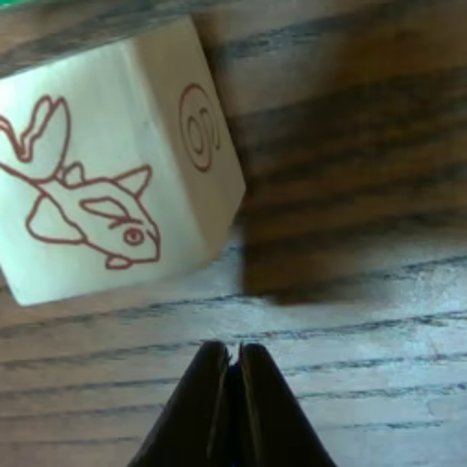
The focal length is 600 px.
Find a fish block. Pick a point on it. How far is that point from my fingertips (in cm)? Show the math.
Where the fingertips would meet: pixel (229, 376), depth: about 9.5 cm
Fish block: pixel (91, 150), depth: about 7.3 cm
Ahead = object depth - fingertip depth = 7.3 - 9.5 = -2.2 cm
Right of the fingertips: about -1.7 cm
Down from the fingertips: about -3.6 cm
Total distance = sqrt(ahead^2 + right^2 + down^2) = sqrt((-2.2)^2 + (-1.7)^2 + (-3.6)^2) = 4.5 cm
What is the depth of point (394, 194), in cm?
9.9
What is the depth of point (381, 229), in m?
0.102
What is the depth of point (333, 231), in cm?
10.3
